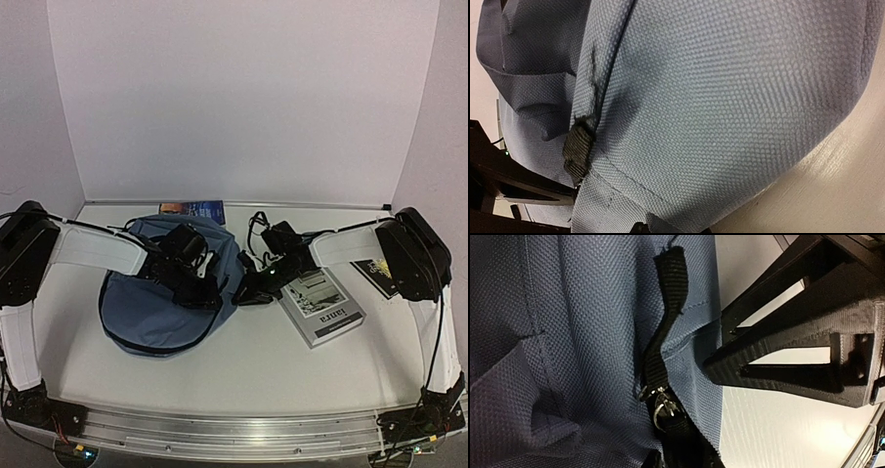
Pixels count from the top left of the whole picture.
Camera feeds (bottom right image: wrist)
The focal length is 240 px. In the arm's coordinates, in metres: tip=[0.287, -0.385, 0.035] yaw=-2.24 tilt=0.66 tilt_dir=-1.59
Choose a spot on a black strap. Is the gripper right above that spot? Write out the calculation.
Black strap: pixel (670, 281)
Where the gripper would land: (687, 458)
Error right in the picture ≈ -0.006 m
Error up in the picture ≈ 0.073 m
Picture right, in the arm's axes = (cos(yaw), sin(yaw)) = (cos(-2.24), sin(-2.24)) = (-0.620, -0.784)
Picture up, in the arm's axes = (-sin(yaw), cos(yaw)) = (0.784, -0.620)
Move = error right × picture right + error up × picture up = -0.006 × (-0.620, -0.784) + 0.073 × (0.784, -0.620) = (0.061, -0.041) m
Goal = tip + move = (0.287, -0.385) + (0.061, -0.041) = (0.348, -0.426) m
Distance to move = √(0.061² + (-0.041)²) = 0.073 m
Lined up (within 0.02 m)? 0.073 ≥ 0.02, so no
